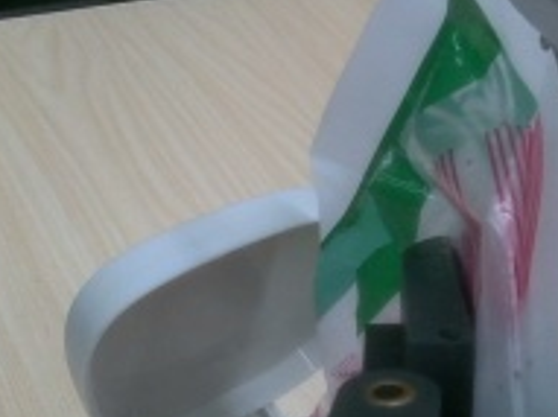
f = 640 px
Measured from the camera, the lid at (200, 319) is 141mm away.
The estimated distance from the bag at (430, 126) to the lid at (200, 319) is 70mm.
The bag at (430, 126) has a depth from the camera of 96mm.
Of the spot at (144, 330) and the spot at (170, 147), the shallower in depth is the spot at (144, 330).
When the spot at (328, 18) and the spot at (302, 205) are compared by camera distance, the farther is the spot at (328, 18).
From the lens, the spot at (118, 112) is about 419mm away.
